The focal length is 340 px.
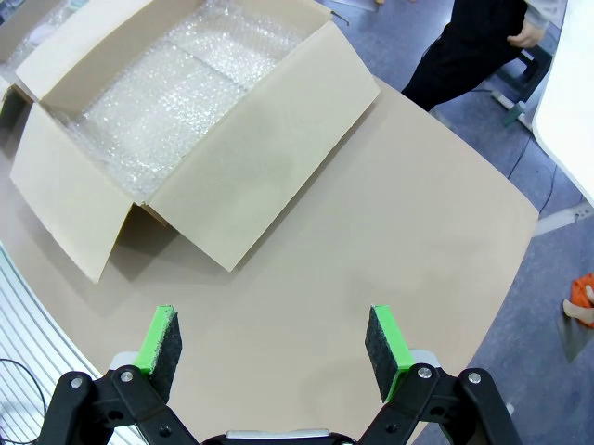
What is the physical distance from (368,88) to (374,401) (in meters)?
0.43

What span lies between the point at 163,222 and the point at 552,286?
67.53 inches

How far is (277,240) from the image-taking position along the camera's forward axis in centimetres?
41.8

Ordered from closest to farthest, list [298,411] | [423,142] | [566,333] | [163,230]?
[298,411] < [163,230] < [423,142] < [566,333]

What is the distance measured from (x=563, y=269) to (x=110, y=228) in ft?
6.14

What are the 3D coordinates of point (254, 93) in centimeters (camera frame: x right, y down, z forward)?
(-4.9, -15.7, 36.5)

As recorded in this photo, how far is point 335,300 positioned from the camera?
40.4 cm

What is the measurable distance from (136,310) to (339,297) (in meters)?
0.26

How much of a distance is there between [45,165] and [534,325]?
1.78 meters

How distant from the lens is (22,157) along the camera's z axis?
1.138 feet

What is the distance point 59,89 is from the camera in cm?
38.4

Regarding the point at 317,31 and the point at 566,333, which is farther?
the point at 566,333

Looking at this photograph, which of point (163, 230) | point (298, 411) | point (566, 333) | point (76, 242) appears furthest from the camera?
point (566, 333)

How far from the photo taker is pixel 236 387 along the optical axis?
37.4 cm

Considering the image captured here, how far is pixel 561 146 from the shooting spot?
50.2cm

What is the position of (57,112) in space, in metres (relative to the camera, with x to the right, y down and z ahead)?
(-0.369, -0.179, 0.400)

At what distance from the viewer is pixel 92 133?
43.6cm

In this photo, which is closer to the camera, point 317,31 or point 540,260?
point 317,31

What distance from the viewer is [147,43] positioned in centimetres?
47.2

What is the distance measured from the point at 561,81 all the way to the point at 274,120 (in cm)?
70.2

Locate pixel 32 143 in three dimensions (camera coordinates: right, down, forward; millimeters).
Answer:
(-357, -116, 340)

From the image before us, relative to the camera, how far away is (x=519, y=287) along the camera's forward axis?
128.9cm
